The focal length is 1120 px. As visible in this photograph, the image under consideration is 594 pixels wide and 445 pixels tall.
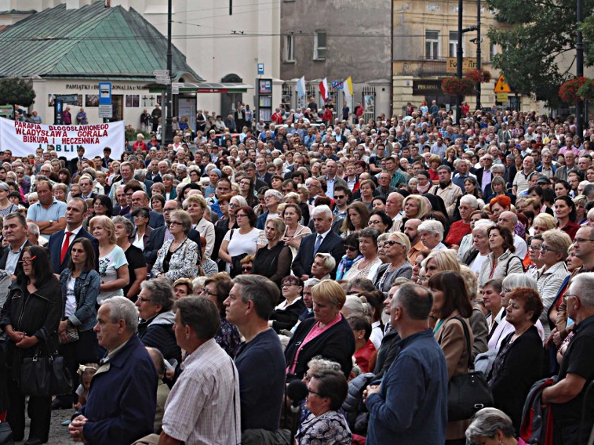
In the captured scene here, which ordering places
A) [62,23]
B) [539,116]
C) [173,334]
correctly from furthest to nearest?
1. [62,23]
2. [539,116]
3. [173,334]

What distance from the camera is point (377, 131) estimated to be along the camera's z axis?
36282 millimetres

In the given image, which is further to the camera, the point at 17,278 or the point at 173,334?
the point at 17,278

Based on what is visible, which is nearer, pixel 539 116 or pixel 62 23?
pixel 539 116

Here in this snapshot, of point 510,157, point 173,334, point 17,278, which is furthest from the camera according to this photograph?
point 510,157

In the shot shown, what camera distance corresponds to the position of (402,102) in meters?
64.8

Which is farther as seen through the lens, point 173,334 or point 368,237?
point 368,237

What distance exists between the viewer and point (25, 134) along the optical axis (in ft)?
89.0

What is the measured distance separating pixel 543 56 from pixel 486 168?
2590 centimetres

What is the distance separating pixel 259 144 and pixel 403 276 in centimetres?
1775

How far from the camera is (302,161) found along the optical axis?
22.3 meters

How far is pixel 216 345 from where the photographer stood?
6413mm

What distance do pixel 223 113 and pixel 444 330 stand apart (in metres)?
50.9

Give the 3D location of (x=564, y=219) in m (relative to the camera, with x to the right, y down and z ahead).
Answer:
(3.05, -0.03, 12.77)

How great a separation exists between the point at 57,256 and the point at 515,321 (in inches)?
247

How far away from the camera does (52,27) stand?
190 ft

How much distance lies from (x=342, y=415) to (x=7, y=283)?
4.88 m

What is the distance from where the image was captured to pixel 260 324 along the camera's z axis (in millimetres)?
6765

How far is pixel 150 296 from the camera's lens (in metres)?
8.38

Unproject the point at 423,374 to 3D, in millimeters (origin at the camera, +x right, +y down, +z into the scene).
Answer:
(711, 855, 6316)

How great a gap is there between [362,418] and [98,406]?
1837 mm

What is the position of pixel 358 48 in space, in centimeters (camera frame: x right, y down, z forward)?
(359, -1019, 6583)

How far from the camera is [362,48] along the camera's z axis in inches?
2587
